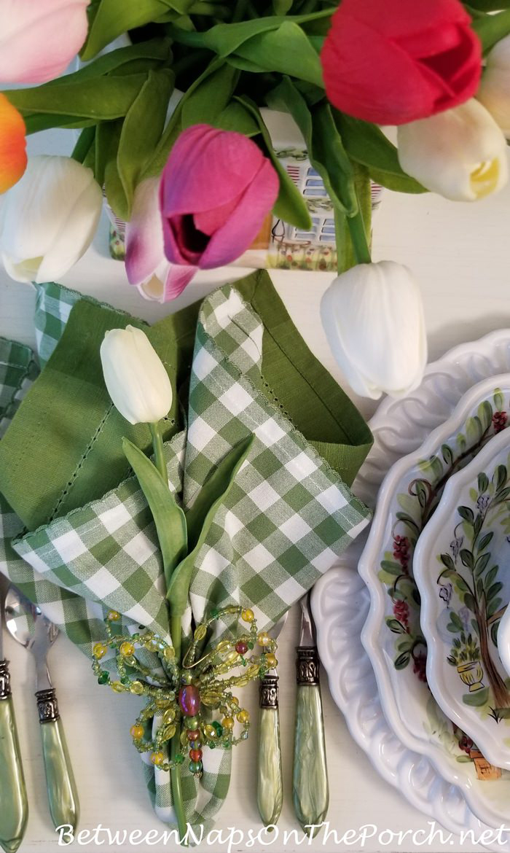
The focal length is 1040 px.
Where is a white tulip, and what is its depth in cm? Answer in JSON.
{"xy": [377, 327], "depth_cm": 41.9}
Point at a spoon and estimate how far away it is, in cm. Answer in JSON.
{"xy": [48, 706], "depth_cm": 61.1}
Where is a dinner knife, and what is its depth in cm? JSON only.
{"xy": [310, 731], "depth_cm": 61.7}
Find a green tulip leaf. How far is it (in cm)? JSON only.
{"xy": [205, 523], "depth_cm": 57.0}
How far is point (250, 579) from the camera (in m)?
0.615
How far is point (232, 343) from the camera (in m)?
0.613
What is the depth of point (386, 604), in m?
0.607
